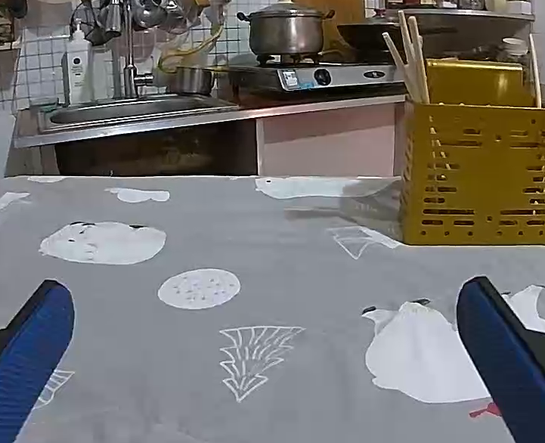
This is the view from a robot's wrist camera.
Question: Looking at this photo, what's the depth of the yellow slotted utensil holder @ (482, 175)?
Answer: 0.386 m

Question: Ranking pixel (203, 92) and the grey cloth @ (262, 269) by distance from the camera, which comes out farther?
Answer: pixel (203, 92)

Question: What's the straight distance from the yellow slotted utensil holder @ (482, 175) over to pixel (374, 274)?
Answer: 0.134 m

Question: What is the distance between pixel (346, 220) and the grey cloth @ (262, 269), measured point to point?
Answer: 0.129 m

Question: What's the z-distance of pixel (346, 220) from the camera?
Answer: 0.469 m

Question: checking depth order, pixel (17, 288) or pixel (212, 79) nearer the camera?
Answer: pixel (17, 288)

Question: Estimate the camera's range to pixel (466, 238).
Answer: 0.409 m

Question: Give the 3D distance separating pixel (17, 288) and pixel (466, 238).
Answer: 0.389 m

